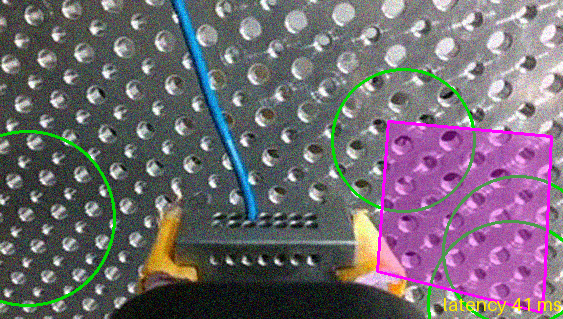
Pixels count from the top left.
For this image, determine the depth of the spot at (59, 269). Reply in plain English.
Seen from the camera, the spot at (59, 269) lies at a depth of 0.280 m.

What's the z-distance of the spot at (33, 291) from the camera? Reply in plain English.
The spot at (33, 291) lies at roughly 0.289 m from the camera.

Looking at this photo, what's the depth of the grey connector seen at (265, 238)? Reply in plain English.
In camera coordinates, the grey connector seen at (265, 238) has a depth of 0.110 m.

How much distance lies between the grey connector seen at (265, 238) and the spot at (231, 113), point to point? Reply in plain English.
The 3D distance between the grey connector seen at (265, 238) and the spot at (231, 113) comes to 0.130 m.

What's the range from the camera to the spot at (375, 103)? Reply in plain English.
Seen from the camera, the spot at (375, 103) lies at a depth of 0.224 m.

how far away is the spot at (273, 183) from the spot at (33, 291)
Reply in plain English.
Between the spot at (33, 291) and the spot at (273, 183), the distance is 0.163 m.

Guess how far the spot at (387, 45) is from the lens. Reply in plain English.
The camera's distance to the spot at (387, 45) comes out to 0.214 m.

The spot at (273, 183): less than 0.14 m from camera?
nope

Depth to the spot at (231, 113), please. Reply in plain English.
Seen from the camera, the spot at (231, 113) lies at a depth of 0.233 m.

